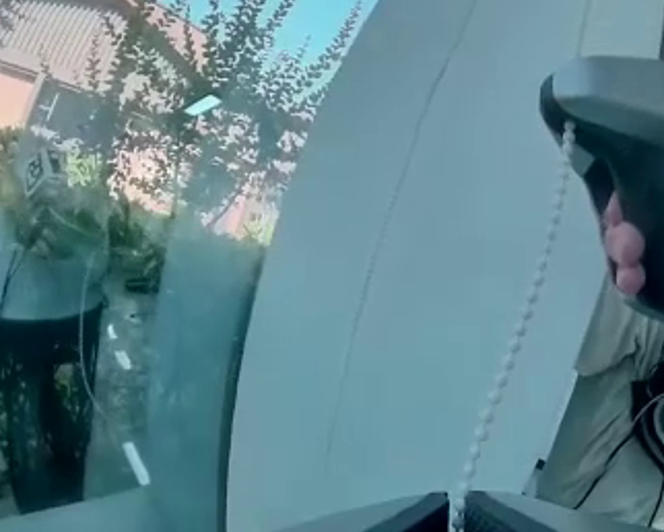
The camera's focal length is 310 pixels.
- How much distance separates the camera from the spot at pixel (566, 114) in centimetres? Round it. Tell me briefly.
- Roughly 9 cm.
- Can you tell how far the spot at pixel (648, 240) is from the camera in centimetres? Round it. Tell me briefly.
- The depth is 8 cm.
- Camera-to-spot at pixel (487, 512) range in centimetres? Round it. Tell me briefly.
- About 6 cm from the camera.
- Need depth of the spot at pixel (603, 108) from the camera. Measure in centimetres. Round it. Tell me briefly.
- It's about 8 cm away.
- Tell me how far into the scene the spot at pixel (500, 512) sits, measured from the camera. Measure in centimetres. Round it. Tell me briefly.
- Its depth is about 6 cm.
